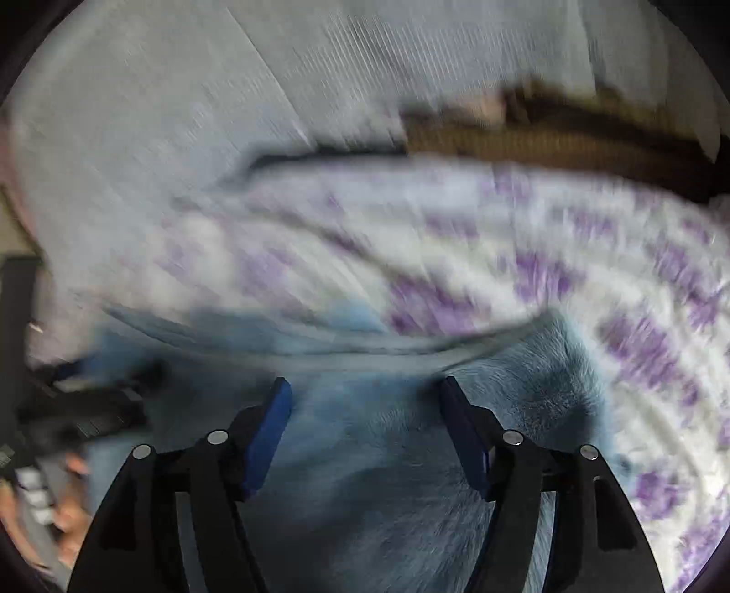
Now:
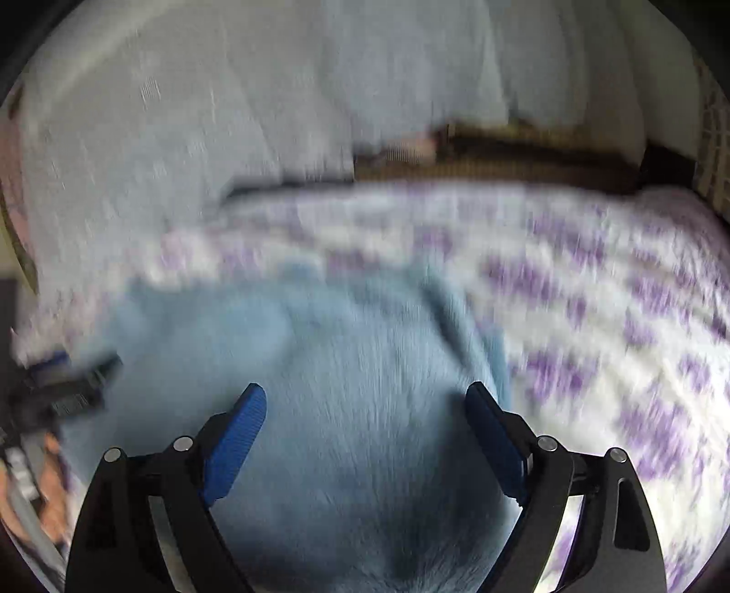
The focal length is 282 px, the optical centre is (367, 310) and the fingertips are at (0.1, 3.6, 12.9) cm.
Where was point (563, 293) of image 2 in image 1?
[681, 375]
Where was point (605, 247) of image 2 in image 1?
[716, 298]
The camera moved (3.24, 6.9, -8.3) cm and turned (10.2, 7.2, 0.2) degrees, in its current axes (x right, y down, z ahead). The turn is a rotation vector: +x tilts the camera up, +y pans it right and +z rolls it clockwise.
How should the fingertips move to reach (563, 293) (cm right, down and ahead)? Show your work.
Same point in image 1: (681, 375)
Lens distortion: too large to triangulate
Depth by eye ≈ 18.5 cm
Right of the camera ≈ 15.6 cm
Down from the camera ≈ -1.3 cm
Offset = (right, down, depth) - fingertips = (15.6, -1.3, 18.5) - (0.1, 3.6, 12.9) = (15.5, -4.9, 5.6) cm
Between the fingers? no
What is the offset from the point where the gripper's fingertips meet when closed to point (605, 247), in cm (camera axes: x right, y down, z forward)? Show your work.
Same point in image 1: (716, 298)
Lens distortion: too large to triangulate
Depth by eye ≈ 19.6 cm
Right of the camera ≈ 23.2 cm
Down from the camera ≈ -6.1 cm
Offset = (right, down, depth) - fingertips = (23.2, -6.1, 19.6) - (0.1, 3.6, 12.9) = (23.1, -9.7, 6.7) cm
Between the fingers? no
